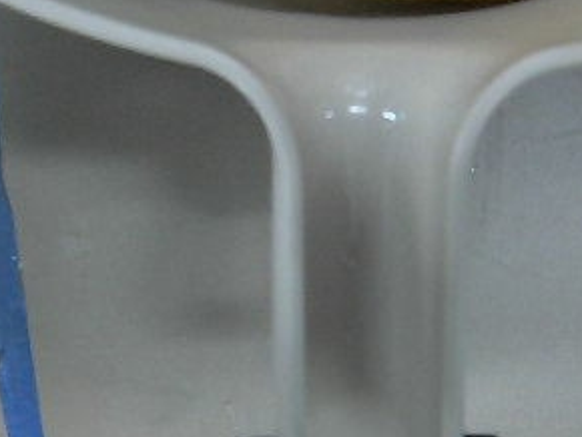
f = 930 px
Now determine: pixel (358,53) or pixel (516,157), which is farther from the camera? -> Pixel (516,157).
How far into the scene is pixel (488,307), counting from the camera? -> 10.2 in.
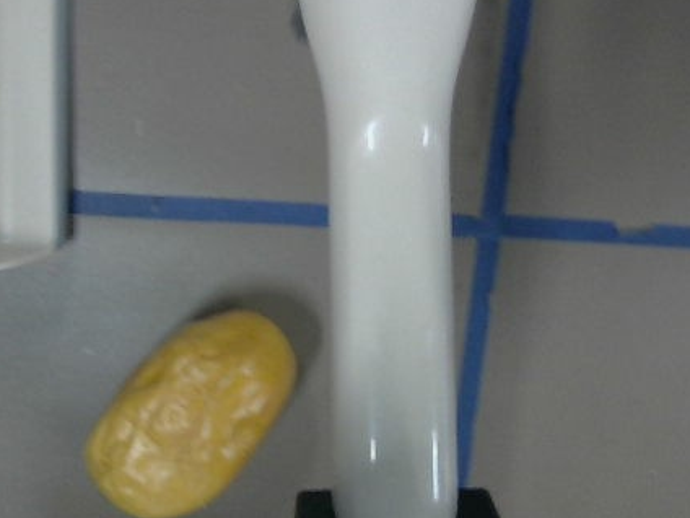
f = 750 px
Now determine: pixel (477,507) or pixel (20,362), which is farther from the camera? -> Pixel (20,362).
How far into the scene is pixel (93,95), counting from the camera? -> 11.8 in.
